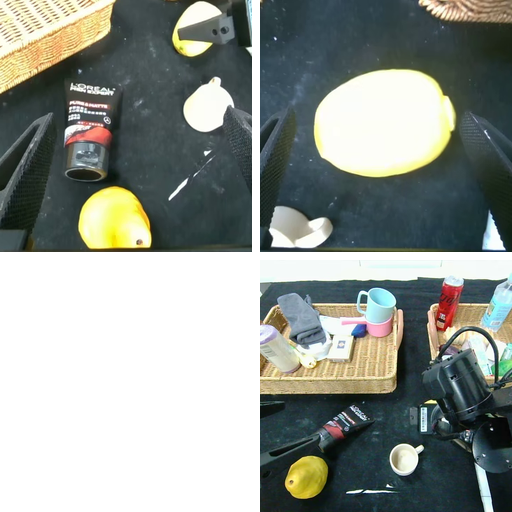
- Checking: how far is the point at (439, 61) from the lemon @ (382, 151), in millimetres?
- Approx. 83 mm
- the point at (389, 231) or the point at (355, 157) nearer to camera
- The point at (355, 157)
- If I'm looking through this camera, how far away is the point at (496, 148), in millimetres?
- Approx. 100 mm
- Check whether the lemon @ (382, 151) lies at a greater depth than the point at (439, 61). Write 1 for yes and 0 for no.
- 0
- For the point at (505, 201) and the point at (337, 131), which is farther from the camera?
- The point at (337, 131)
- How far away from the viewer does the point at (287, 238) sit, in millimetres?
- Approx. 136 mm
